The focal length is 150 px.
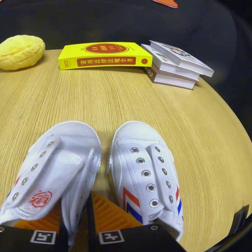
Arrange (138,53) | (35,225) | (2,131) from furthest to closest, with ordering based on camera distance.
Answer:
(138,53)
(2,131)
(35,225)

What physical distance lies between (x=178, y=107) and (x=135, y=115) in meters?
0.139

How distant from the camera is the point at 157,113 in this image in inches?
12.22

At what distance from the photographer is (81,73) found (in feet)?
1.182

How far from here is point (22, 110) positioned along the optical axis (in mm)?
225

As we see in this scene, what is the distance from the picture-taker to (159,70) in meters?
0.387

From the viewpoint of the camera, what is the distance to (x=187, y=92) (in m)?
0.437

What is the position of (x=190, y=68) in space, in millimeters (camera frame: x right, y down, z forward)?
(217, -197, 397)

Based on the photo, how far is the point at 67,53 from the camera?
361mm

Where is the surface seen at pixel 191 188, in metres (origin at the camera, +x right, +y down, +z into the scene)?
(0.120, 0.111, 0.210)

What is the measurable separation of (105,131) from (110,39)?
0.529 meters

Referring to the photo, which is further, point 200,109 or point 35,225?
point 200,109

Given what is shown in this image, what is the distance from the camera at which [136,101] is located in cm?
32.1

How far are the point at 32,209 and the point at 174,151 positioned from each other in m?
0.234

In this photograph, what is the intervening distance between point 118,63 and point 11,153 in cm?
36.3

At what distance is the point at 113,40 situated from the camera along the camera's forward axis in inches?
21.42

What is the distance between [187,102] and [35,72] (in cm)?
43.2

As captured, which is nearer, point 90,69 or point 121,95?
point 121,95

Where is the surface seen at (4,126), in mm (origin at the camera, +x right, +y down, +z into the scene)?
(-204, -2, 190)

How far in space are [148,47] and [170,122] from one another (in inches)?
14.50

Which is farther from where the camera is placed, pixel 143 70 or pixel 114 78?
pixel 143 70

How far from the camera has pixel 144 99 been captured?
0.336 meters

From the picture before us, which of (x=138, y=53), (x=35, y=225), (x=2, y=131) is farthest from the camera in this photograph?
(x=138, y=53)
